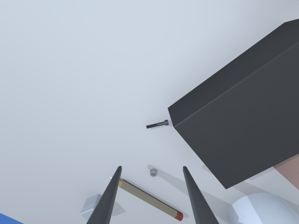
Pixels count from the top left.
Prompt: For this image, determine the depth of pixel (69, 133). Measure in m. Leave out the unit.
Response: 0.168

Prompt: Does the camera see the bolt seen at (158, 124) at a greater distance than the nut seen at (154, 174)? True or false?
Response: False

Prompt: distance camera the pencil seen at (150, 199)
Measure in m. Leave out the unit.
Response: 0.194

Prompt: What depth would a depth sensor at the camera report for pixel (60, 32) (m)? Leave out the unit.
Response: 0.129

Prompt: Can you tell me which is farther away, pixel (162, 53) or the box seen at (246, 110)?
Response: pixel (162, 53)

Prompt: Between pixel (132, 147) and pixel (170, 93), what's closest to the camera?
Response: pixel (170, 93)

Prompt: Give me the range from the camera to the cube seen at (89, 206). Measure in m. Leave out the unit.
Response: 0.190

